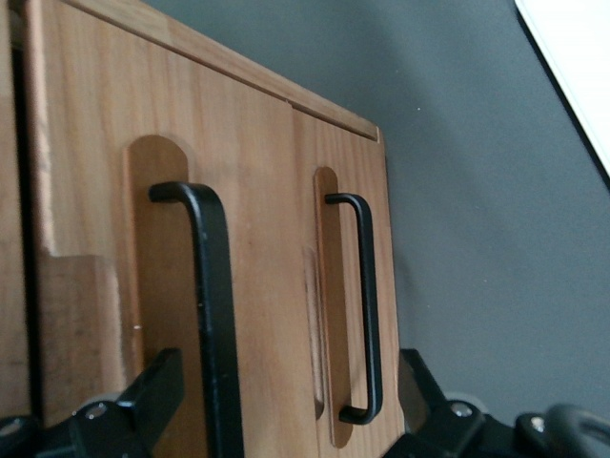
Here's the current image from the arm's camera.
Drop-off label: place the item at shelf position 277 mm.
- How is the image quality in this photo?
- It is somewhat soft and grainy, but the main shapes are clear.
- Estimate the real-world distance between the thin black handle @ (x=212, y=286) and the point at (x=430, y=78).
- ~319 mm.
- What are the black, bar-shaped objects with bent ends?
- Door pull handles
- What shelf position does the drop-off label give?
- 277 mm
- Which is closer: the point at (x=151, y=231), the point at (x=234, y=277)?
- The point at (x=151, y=231).
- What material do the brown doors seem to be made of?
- Wood
